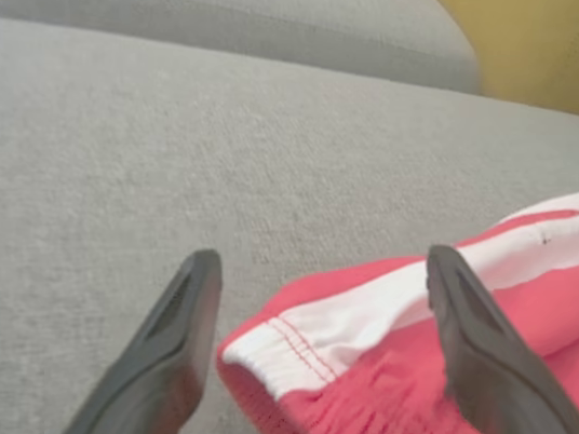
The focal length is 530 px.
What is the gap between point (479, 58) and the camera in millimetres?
693

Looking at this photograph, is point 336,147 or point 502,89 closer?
point 336,147

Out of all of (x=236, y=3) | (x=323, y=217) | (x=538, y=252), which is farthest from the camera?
(x=236, y=3)

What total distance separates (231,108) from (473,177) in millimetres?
140

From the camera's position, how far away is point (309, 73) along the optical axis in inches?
13.59

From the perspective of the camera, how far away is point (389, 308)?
14.0 centimetres

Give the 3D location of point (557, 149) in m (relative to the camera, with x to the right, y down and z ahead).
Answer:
(0.195, -0.049, 0.374)

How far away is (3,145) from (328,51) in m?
0.39

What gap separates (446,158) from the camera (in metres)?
0.30

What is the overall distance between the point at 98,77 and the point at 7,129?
63mm

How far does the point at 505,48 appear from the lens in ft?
2.16

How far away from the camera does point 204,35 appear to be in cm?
48.6

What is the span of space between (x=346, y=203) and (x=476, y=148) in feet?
0.43

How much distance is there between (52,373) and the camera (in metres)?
0.15

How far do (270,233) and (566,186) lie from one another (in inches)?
8.54

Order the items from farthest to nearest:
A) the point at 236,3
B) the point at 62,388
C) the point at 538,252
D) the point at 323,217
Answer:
the point at 236,3 → the point at 323,217 → the point at 538,252 → the point at 62,388

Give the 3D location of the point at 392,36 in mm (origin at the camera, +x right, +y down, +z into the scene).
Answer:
(112, -198, 566)

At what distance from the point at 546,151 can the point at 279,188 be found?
0.741ft

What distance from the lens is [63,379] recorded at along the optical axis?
150 mm

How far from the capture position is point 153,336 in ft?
0.29

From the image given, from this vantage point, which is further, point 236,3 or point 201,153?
point 236,3

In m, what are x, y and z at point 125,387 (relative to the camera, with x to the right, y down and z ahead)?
(-0.022, 0.023, 0.075)

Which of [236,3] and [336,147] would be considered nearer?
[336,147]
